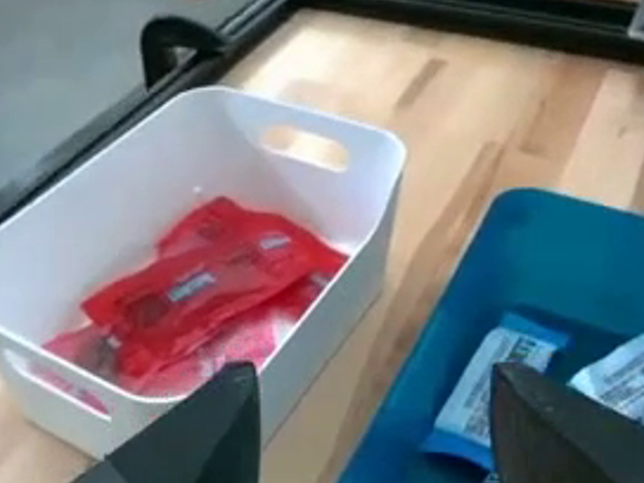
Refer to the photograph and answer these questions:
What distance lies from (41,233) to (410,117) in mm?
288

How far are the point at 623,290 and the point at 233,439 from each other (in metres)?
0.329

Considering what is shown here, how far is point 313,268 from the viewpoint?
41.2cm

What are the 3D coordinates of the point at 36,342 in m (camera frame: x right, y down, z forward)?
(-0.139, 0.049, 0.370)

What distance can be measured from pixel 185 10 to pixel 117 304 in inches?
100.89

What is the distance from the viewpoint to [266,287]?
0.391 metres

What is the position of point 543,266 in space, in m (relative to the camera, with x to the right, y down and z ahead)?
(0.111, 0.013, 0.387)

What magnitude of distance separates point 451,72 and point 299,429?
1.149 ft

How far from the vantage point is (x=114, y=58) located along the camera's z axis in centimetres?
251.0

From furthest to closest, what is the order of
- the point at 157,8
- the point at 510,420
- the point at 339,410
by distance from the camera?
the point at 157,8
the point at 339,410
the point at 510,420

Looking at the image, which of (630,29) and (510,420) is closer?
(510,420)

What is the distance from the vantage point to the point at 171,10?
2.768 m

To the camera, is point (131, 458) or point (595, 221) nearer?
point (131, 458)

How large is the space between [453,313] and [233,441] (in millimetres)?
263

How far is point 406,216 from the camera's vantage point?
467 mm

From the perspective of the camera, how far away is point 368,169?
0.398 m

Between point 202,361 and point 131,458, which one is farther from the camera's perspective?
point 202,361

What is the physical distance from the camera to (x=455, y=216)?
1.527 feet

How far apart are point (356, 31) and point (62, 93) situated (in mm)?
1900

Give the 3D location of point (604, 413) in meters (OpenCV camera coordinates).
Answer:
(0.032, 0.020, 0.088)

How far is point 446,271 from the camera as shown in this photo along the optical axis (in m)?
0.430

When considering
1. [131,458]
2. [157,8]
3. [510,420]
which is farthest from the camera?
[157,8]

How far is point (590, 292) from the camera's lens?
38.2 cm
